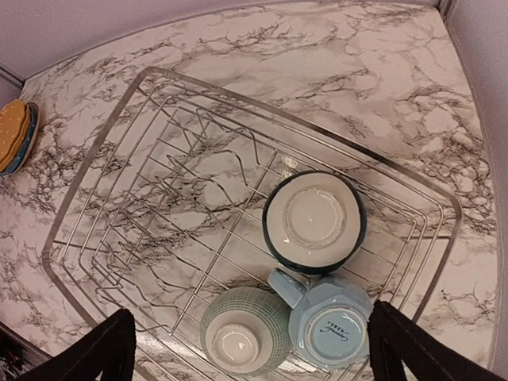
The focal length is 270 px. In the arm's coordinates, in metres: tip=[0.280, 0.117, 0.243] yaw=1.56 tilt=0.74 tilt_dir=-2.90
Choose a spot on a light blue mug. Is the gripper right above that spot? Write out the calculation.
Light blue mug: at (332, 321)
Where the gripper would land: (284, 286)
Offset right in the image ≈ 0.039 m
Offset up in the image ≈ -0.024 m
Image right, in the arm's axes = (cos(yaw), sin(yaw)) = (cos(1.56), sin(1.56)) = (0.011, 1.000)
Image up, in the arm's axes = (-sin(yaw), cos(yaw)) = (-1.000, 0.011)
Move = offset right × image right + offset up × image up = 0.039 × (0.011, 1.000) + (-0.024) × (-1.000, 0.011) = (0.024, 0.039) m
New position = tip + move = (0.280, 0.117) + (0.024, 0.039) = (0.304, 0.156) m
Distance to move = √(0.024² + 0.039²) = 0.046 m
Lined up (within 0.02 m)? 0.046 ≥ 0.02, so no
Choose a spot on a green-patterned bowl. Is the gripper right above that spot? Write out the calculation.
Green-patterned bowl: at (242, 329)
Where the gripper would land: (284, 286)
Offset right in the image ≈ -0.041 m
Offset up in the image ≈ -0.043 m
Image right, in the arm's axes = (cos(yaw), sin(yaw)) = (cos(1.56), sin(1.56)) = (0.011, 1.000)
Image up, in the arm's axes = (-sin(yaw), cos(yaw)) = (-1.000, 0.011)
Move = offset right × image right + offset up × image up = -0.041 × (0.011, 1.000) + (-0.043) × (-1.000, 0.011) = (0.043, -0.041) m
New position = tip + move = (0.280, 0.117) + (0.043, -0.041) = (0.323, 0.076) m
Distance to move = √(0.043² + (-0.041)²) = 0.059 m
Lined up (within 0.02 m)? 0.059 ≥ 0.02, so no
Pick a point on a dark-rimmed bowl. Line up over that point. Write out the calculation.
Dark-rimmed bowl: at (314, 222)
Where the gripper would land: (284, 286)
Offset right in the image ≈ 0.029 m
Offset up in the image ≈ 0.057 m
Image right, in the arm's axes = (cos(yaw), sin(yaw)) = (cos(1.56), sin(1.56)) = (0.011, 1.000)
Image up, in the arm's axes = (-sin(yaw), cos(yaw)) = (-1.000, 0.011)
Move = offset right × image right + offset up × image up = 0.029 × (0.011, 1.000) + 0.057 × (-1.000, 0.011) = (-0.057, 0.030) m
New position = tip + move = (0.280, 0.117) + (-0.057, 0.030) = (0.223, 0.147) m
Distance to move = √((-0.057)² + 0.030²) = 0.064 m
Lined up to begin with (within 0.02 m)? 0.064 ≥ 0.02, so no
